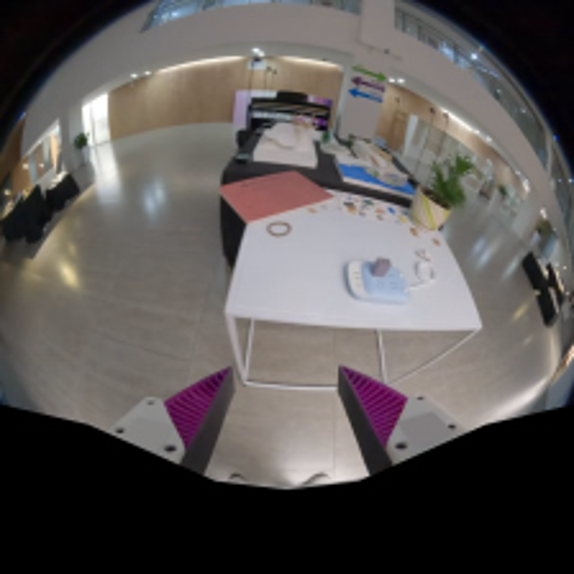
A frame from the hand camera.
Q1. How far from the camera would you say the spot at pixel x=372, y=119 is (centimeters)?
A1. Close to 274.8 cm.

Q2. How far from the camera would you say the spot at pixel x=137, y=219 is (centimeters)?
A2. Close to 180.5 cm.

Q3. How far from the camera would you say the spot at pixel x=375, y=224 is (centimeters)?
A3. Close to 76.4 cm.

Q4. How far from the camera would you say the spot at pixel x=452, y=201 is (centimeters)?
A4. Close to 65.4 cm.

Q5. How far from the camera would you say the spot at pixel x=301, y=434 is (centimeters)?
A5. Close to 97.6 cm.

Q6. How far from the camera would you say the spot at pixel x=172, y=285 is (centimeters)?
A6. Close to 140.8 cm.

